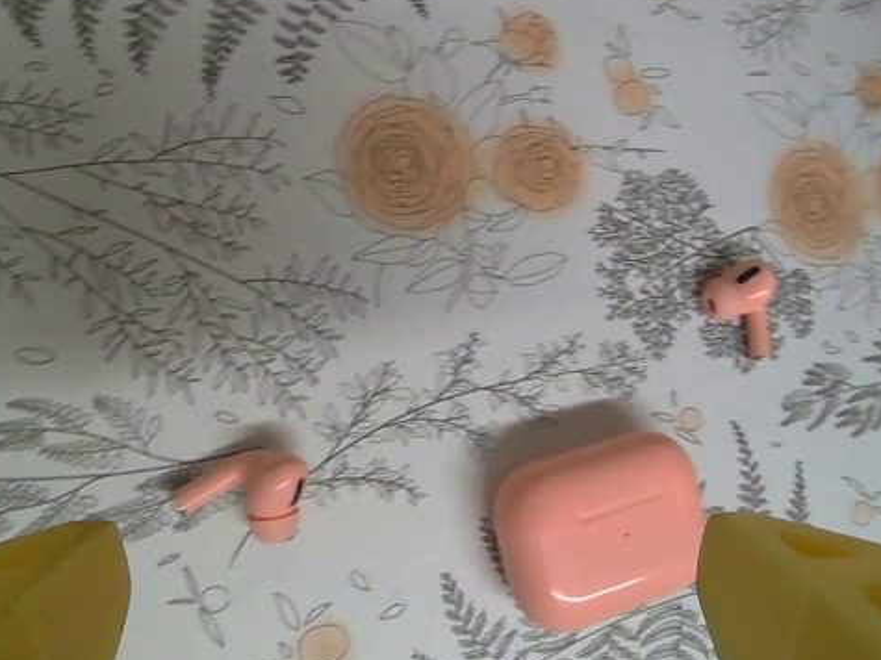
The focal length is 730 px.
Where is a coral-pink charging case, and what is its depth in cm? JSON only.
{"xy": [598, 527], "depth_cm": 18.6}
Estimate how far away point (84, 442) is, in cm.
17.2
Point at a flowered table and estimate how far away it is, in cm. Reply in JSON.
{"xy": [82, 62], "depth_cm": 18.2}
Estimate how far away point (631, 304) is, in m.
0.220
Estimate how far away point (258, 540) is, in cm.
18.1
